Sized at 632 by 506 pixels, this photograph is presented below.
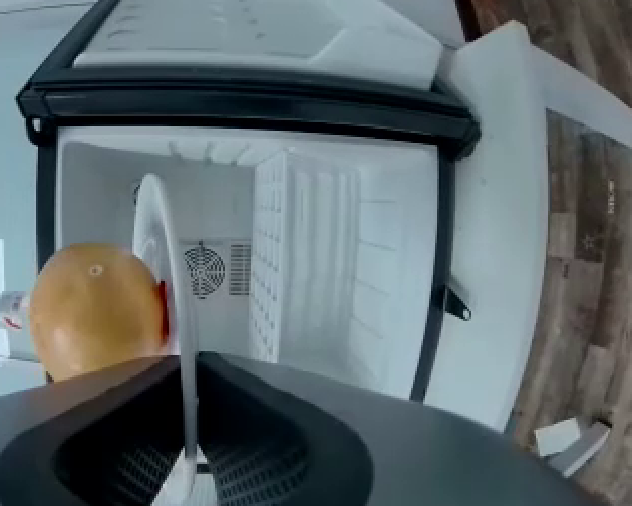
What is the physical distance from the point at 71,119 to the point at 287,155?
225 mm

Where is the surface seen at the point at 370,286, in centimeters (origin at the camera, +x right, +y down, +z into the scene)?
(7.9, 4.8, 46.6)

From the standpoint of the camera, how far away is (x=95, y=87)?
6.58 inches

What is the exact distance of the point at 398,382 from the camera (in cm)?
41.1

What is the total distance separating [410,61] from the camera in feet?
0.881

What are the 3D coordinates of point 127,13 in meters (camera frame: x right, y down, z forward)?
(-0.216, -0.309, 0.258)

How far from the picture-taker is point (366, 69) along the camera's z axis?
260mm

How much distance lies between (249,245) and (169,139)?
26.0 cm

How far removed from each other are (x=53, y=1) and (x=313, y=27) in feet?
2.542

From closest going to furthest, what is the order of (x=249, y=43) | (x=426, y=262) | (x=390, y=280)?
1. (x=249, y=43)
2. (x=426, y=262)
3. (x=390, y=280)

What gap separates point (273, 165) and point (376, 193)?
0.529ft

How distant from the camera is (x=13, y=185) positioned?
0.500 meters

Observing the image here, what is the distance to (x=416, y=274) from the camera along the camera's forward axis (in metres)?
0.387

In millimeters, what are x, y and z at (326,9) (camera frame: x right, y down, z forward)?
(45, -377, 406)

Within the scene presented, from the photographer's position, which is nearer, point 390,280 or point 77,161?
point 77,161

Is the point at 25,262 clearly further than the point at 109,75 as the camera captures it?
Yes

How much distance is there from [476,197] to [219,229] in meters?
0.352

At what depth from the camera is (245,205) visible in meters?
0.468

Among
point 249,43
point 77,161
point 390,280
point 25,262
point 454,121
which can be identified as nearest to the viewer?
point 77,161

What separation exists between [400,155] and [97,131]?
324 mm

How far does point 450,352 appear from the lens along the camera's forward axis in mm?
391

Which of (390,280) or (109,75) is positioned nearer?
(109,75)

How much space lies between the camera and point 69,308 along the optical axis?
0.281 ft
